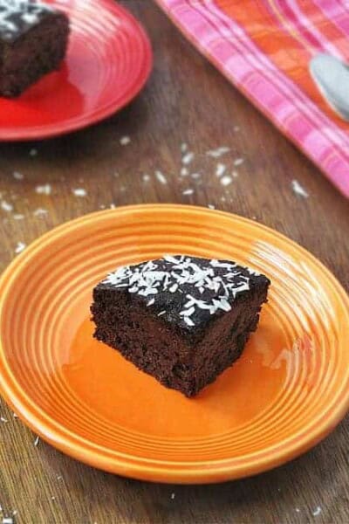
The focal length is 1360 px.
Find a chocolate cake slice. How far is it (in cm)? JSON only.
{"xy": [180, 316], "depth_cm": 64.1}
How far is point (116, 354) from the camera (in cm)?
67.0
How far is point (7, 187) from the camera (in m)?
0.781
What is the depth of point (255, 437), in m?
0.624
